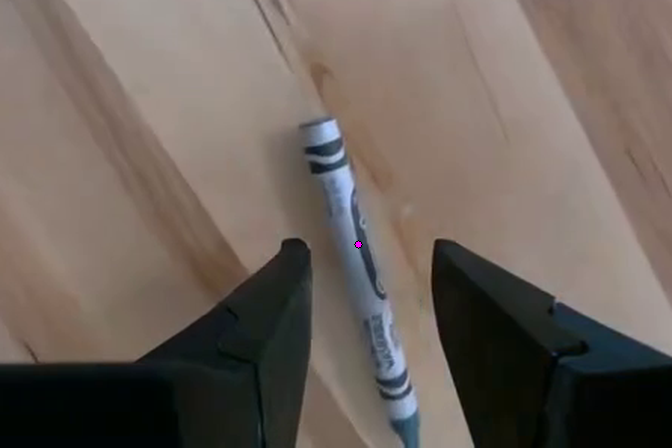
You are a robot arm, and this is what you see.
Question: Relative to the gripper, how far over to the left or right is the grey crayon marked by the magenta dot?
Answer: Left: 0.4 centimetres.

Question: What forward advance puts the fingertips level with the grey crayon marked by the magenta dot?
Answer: 0.8 centimetres.

